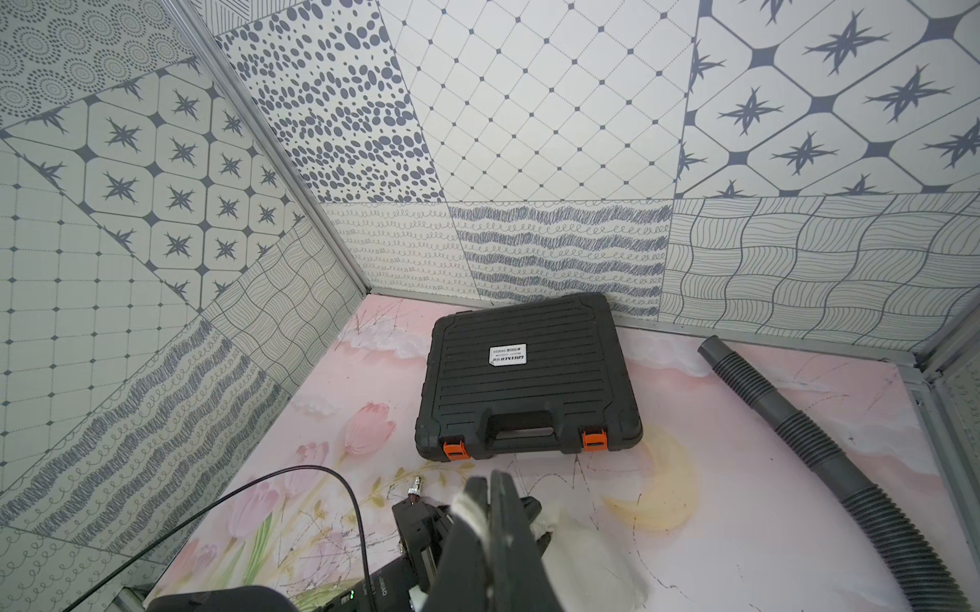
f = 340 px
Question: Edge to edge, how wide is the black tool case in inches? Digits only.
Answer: 14

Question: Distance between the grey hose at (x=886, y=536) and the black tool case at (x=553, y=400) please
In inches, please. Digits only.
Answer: 16

